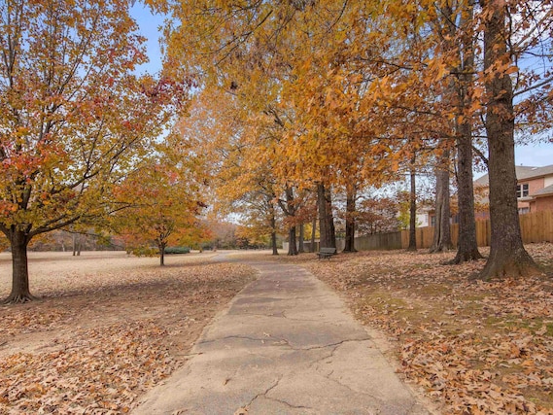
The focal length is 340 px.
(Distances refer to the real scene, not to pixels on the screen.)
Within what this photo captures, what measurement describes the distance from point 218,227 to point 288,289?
47.7m

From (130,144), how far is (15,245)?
3991mm

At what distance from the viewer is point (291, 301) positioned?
734 centimetres

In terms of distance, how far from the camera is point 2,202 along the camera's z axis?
7192 millimetres

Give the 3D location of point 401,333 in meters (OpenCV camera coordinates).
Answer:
(1.77, 1.78, 4.72)

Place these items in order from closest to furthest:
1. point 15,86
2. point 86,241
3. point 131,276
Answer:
point 15,86, point 131,276, point 86,241

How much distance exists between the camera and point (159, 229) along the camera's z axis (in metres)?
18.7

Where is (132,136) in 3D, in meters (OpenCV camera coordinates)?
(-3.95, -1.95, 9.33)

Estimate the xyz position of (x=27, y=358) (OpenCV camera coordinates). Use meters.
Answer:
(-3.38, 2.05, 4.63)

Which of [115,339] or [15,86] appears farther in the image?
[15,86]

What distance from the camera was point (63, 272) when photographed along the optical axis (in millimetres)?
19243

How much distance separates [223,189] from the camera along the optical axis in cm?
1835

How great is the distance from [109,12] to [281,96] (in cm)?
672

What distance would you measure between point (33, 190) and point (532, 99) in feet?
37.1

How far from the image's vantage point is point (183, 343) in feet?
16.4

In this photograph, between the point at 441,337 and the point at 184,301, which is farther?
the point at 184,301

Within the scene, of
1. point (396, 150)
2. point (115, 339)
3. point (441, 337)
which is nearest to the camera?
point (441, 337)

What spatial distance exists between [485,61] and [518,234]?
3.39m

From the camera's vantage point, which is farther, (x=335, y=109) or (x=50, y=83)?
(x=50, y=83)

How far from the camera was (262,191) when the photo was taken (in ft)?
82.8

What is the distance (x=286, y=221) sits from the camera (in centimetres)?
2410

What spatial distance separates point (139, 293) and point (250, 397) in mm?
8155

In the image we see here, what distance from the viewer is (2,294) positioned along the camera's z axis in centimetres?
1080
